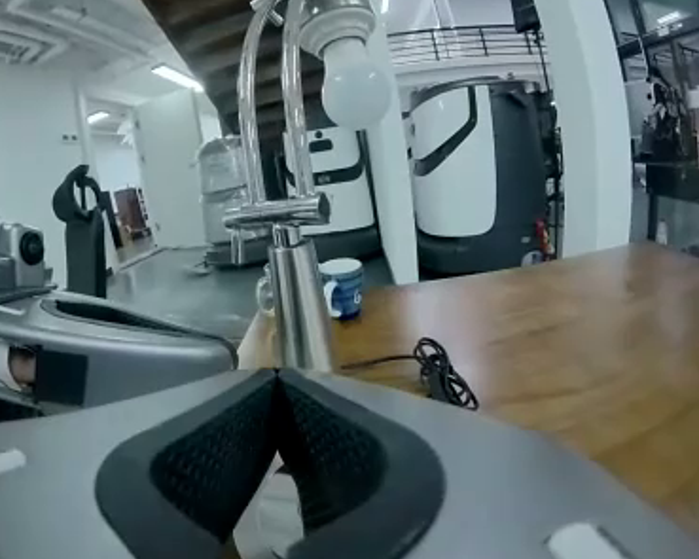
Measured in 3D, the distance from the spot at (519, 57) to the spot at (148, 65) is eighteen feet.
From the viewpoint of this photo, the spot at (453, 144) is four feet away.
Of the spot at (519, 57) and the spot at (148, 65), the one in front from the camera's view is the spot at (148, 65).
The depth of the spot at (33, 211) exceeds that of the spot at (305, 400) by four feet.
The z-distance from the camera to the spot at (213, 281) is seven feet.
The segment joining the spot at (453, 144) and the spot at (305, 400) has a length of five feet.
